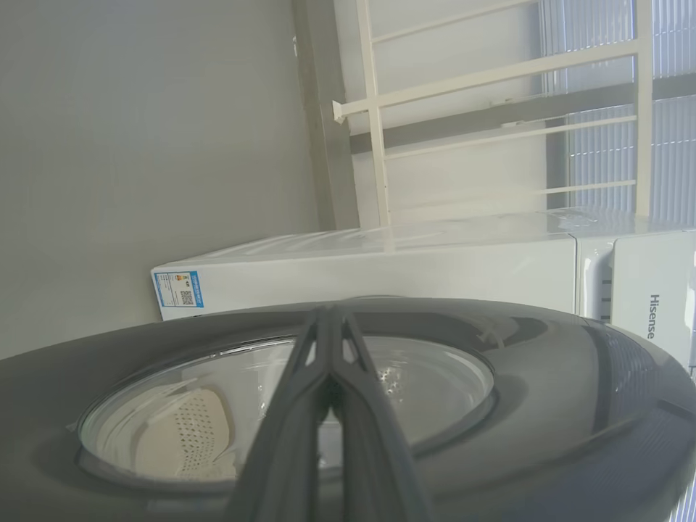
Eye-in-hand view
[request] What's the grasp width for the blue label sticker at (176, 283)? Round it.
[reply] 6 cm.
